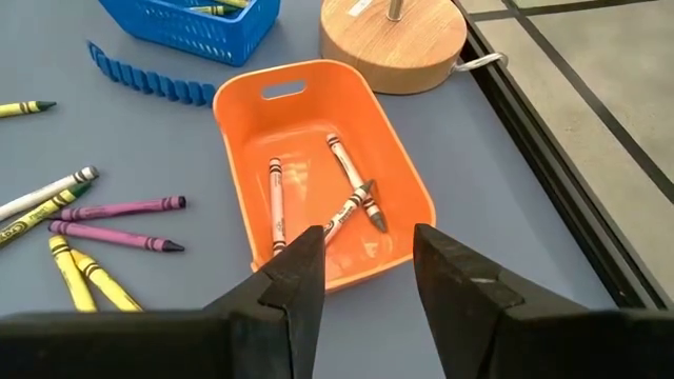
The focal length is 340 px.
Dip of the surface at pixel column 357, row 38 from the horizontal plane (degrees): 0°
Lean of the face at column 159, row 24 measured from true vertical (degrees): 9°
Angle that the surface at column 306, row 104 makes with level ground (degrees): 79°
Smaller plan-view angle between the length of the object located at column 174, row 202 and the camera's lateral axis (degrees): 9°
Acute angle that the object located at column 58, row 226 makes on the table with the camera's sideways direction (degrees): 9°
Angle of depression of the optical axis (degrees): 60°
